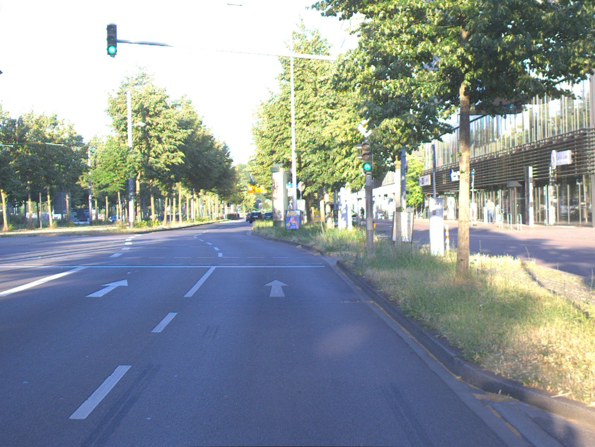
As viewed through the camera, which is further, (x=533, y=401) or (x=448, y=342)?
(x=448, y=342)

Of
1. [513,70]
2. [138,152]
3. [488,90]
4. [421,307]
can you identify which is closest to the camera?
[421,307]

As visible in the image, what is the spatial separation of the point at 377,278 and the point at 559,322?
9.39m

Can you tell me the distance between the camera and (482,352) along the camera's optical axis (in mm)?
11268

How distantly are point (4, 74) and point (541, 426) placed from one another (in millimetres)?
26285

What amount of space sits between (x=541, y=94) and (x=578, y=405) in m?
13.7

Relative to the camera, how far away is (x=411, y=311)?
53.6 feet

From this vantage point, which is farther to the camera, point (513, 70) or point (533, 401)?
point (513, 70)

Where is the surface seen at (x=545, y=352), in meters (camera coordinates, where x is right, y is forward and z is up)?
(2.15, 11.06, -1.11)

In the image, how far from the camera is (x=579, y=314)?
48.4 feet

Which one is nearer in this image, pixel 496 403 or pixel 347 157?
pixel 496 403

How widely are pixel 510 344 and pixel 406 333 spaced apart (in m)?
3.28

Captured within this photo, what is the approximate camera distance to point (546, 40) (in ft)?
63.5

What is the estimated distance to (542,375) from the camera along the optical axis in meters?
10.1

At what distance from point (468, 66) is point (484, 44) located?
2.32ft

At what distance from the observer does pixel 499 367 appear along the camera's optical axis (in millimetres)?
10660

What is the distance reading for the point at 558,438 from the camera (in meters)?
8.20

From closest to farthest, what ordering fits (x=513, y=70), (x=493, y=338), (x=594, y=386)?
1. (x=594, y=386)
2. (x=493, y=338)
3. (x=513, y=70)

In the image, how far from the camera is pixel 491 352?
11.2 meters

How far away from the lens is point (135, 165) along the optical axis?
250 feet

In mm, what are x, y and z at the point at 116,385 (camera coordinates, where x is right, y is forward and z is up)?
(-1518, 10699, -1348)

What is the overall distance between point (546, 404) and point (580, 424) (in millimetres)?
604

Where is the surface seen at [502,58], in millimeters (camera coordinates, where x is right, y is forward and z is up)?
(3100, 19308, 2479)
